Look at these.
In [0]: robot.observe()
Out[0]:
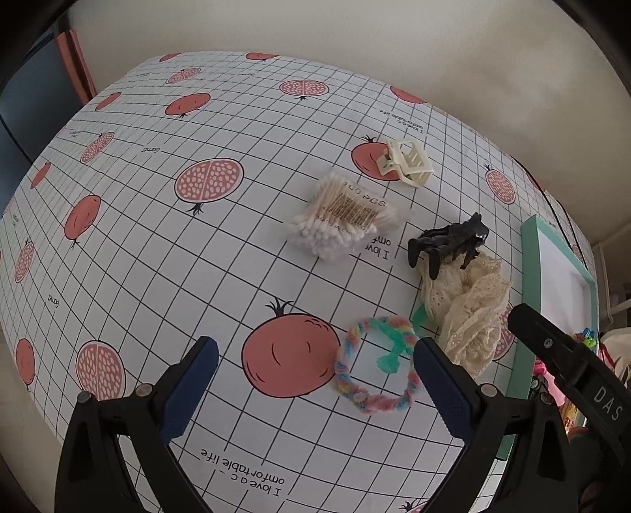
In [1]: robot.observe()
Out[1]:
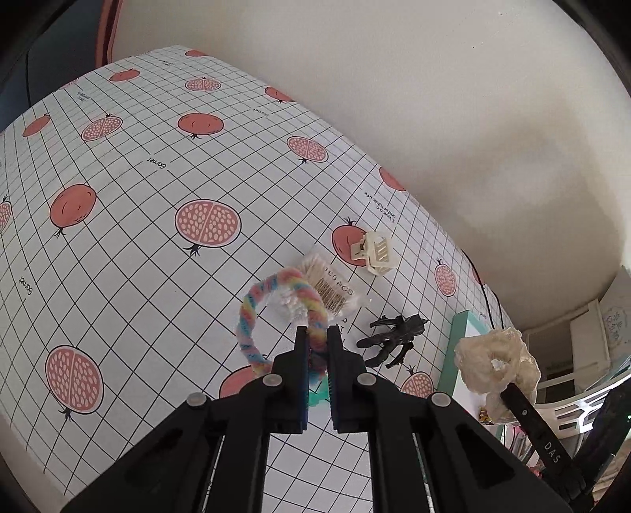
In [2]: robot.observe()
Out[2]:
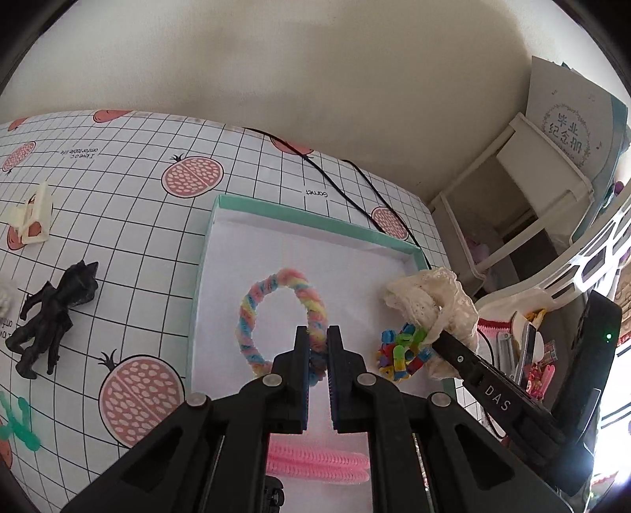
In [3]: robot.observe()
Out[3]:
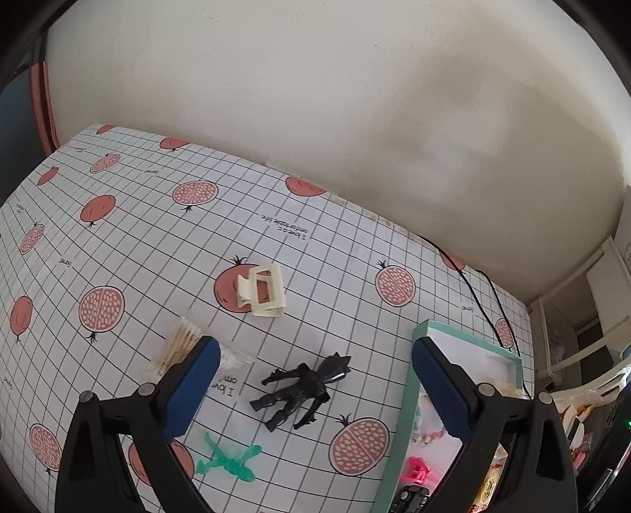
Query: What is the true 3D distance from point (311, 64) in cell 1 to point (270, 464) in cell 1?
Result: 670 millimetres
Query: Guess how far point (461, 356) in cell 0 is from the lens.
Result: 162 millimetres
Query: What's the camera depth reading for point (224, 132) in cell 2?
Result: 264 millimetres
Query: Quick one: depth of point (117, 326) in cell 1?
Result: 155 millimetres
